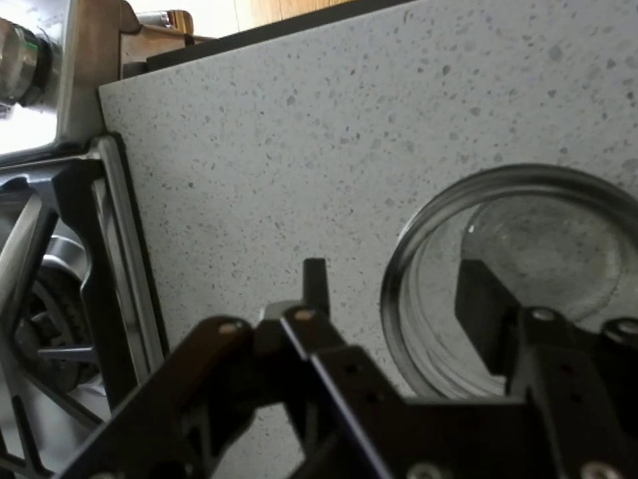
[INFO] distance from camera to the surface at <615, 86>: 18.4 cm
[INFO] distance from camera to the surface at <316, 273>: 15.2 cm
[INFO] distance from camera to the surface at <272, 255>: 28.0 cm
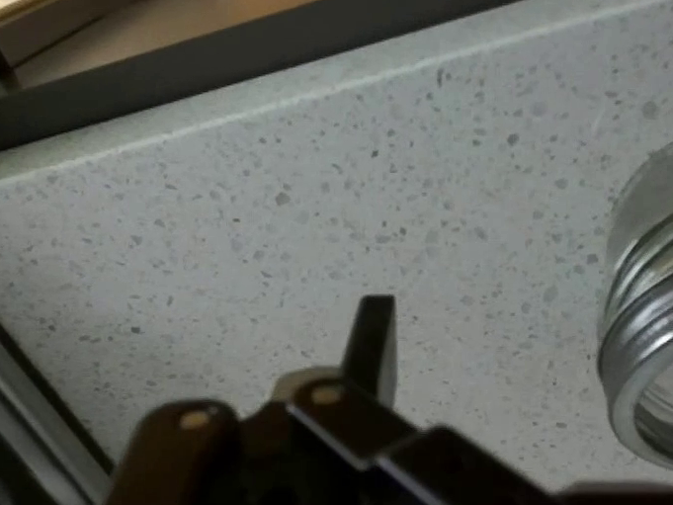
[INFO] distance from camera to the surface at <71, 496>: 32.8 cm
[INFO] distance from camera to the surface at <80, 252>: 27.8 cm
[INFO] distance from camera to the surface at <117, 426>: 32.9 cm
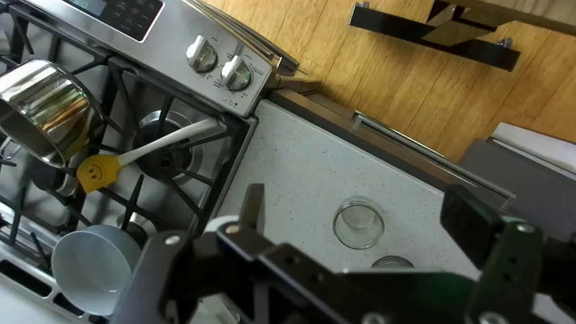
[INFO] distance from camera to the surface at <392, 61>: 140.7 cm
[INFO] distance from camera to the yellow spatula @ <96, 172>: 63.7 cm
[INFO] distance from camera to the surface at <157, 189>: 64.5 cm
